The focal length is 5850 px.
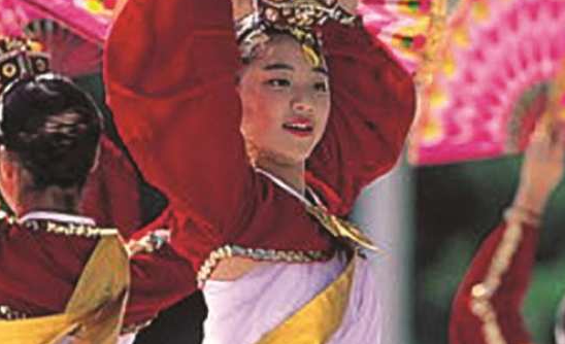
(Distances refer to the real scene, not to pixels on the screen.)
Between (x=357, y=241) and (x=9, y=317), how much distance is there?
104 cm

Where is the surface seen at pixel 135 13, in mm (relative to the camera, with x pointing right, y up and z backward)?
(-215, 232, -8578)

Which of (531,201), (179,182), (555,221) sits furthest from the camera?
(555,221)

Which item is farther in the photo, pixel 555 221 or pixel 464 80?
pixel 555 221

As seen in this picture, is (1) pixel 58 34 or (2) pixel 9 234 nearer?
(2) pixel 9 234

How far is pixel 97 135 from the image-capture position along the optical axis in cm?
1012

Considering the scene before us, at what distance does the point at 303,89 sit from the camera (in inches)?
355

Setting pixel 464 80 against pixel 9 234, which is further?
pixel 464 80

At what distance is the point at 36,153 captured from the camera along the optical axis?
1002 cm

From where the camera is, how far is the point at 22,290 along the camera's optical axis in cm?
982

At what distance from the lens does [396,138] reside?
9642mm

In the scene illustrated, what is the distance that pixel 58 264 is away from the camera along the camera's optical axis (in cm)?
984

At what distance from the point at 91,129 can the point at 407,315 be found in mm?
16638

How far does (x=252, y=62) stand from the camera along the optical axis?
9.06 metres

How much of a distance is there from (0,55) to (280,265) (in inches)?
67.1

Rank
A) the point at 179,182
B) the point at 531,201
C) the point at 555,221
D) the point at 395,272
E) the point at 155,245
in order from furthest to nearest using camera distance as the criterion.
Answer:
1. the point at 555,221
2. the point at 395,272
3. the point at 531,201
4. the point at 155,245
5. the point at 179,182

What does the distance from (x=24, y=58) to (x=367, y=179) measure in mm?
908

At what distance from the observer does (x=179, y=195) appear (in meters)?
8.64

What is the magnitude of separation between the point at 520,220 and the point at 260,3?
12.9 ft

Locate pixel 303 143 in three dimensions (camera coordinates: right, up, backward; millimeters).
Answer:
(32, 44, -8985)

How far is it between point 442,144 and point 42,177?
135 inches

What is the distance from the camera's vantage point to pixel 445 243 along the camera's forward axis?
27.8 m

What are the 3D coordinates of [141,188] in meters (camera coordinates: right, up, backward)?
(-0.35, -0.04, -14.66)
